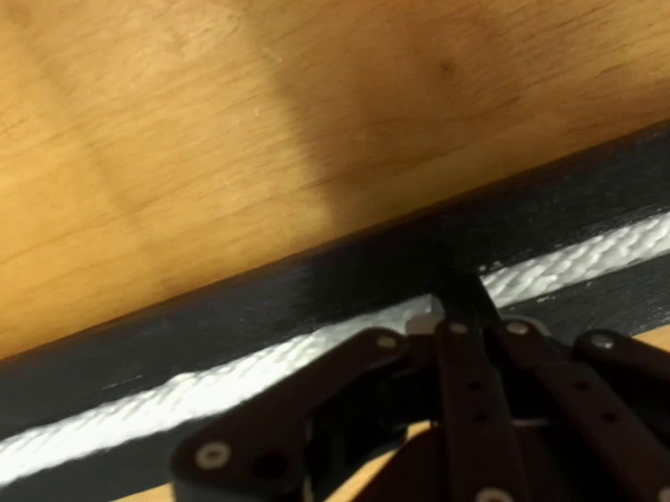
Query: i need the depth for the spot at pixel column 549, row 373
A rough figure will do. Spell it out.
Result: Ninety-nine millimetres.
Query: Need to know the nearer one: the spot at pixel column 658, row 284 or the spot at pixel column 244, row 240.
Result: The spot at pixel column 658, row 284.
Query: Tell me by how much the spot at pixel column 87, row 30 is farther from the camera than the spot at pixel column 637, row 218. A rough figure will do. Spell it out.
Result: Fifty-five millimetres.
